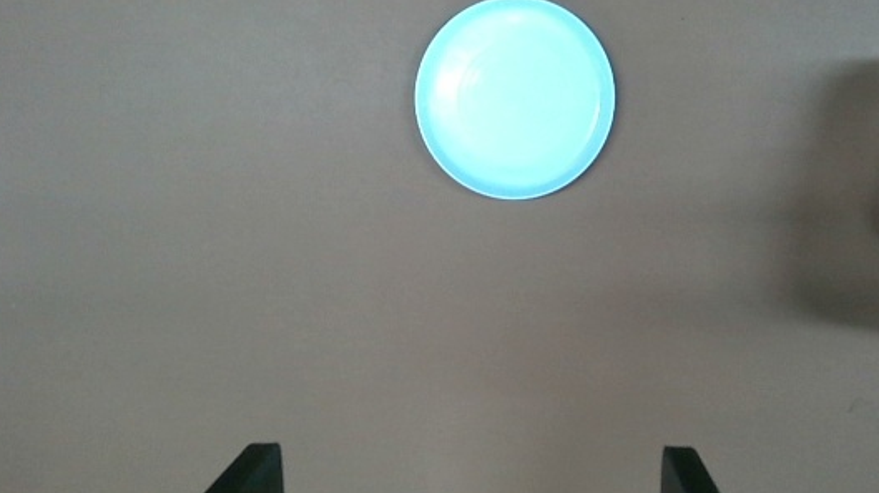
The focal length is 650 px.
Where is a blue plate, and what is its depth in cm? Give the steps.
Location: (515, 78)
Edges: (416, 97), (613, 97)
Span in pixels = 613 − 416 = 197 px
Physical span ≈ 18.4 cm
Distance from the camera = focal length × physical span ÷ span in pixels = 650 × 18.4 ÷ 197 = 60.7 cm
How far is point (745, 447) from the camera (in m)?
0.663
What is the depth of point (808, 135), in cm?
60.4
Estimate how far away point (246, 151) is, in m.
0.635
